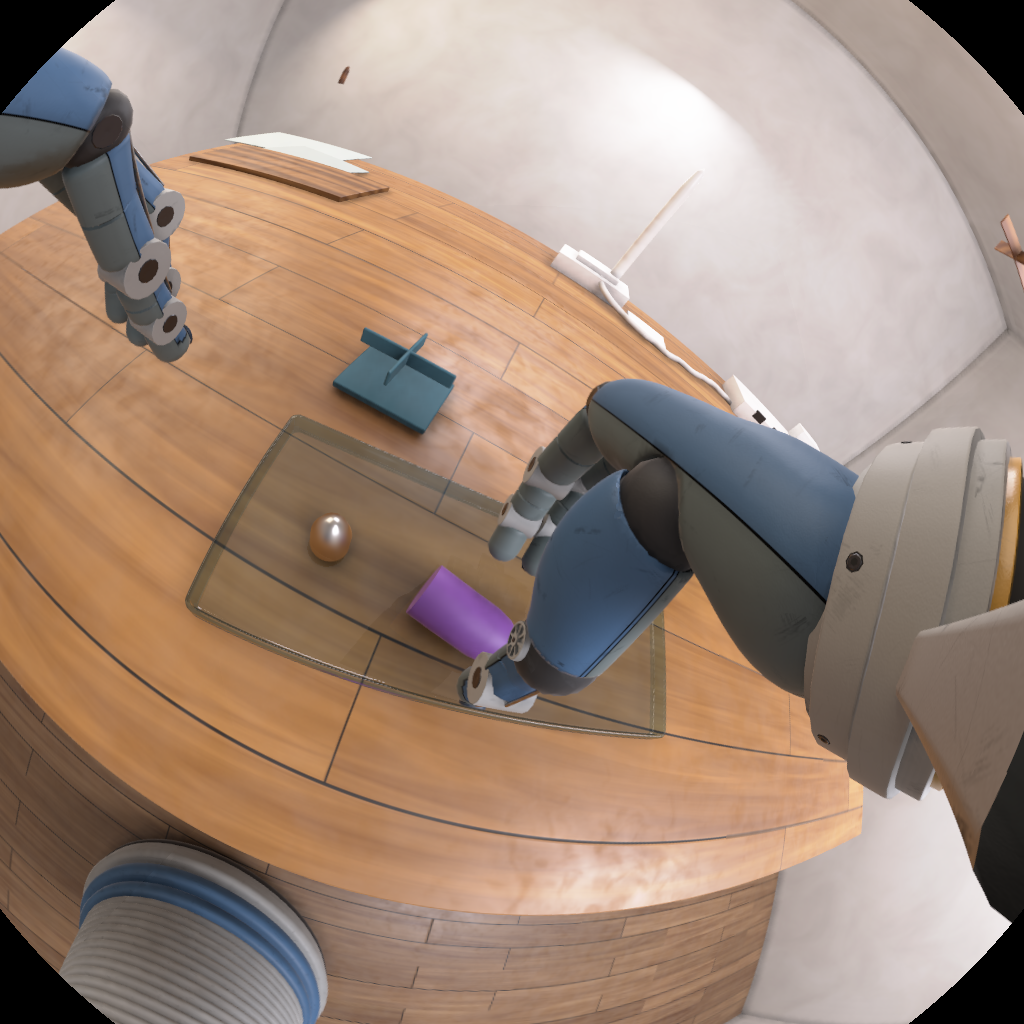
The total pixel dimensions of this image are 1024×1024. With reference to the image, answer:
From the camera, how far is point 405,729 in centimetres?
24.1

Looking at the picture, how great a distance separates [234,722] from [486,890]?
21.8 centimetres

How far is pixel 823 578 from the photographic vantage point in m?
0.06

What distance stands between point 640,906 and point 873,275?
8.595ft

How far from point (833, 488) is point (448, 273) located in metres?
0.70

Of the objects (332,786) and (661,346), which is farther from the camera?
(661,346)

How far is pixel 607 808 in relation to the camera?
27.2 cm

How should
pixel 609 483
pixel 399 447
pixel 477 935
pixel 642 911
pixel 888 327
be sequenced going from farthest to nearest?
pixel 888 327 > pixel 642 911 > pixel 477 935 > pixel 399 447 > pixel 609 483

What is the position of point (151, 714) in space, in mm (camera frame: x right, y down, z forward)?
(-236, 133, 152)

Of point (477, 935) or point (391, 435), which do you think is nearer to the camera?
point (391, 435)

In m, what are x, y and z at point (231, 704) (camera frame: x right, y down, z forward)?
(-0.185, 0.127, 0.189)

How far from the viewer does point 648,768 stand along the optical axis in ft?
1.02

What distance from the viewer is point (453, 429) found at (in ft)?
1.34

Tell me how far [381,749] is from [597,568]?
216mm

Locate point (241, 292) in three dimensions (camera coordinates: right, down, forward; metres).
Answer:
(-0.341, -0.276, 0.354)

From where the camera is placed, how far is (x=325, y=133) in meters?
1.25

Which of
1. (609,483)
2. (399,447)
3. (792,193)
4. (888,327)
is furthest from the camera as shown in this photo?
(888,327)

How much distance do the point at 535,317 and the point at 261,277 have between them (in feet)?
1.53

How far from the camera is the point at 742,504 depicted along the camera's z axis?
0.08m

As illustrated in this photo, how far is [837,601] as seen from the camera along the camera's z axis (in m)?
0.05

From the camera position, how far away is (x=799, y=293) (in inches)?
56.64

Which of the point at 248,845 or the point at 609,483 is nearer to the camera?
the point at 609,483

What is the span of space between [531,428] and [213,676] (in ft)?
1.37
